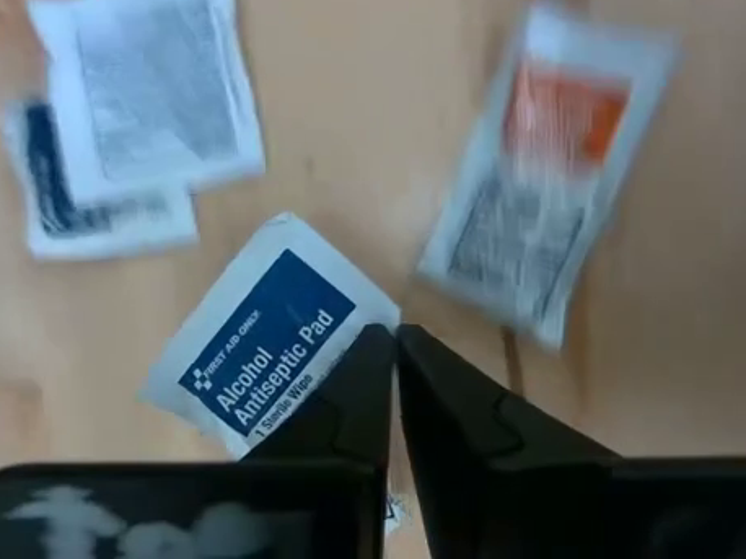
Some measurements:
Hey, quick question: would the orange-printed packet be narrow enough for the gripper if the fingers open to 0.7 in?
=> No
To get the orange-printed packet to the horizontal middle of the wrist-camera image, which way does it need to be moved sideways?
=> Left
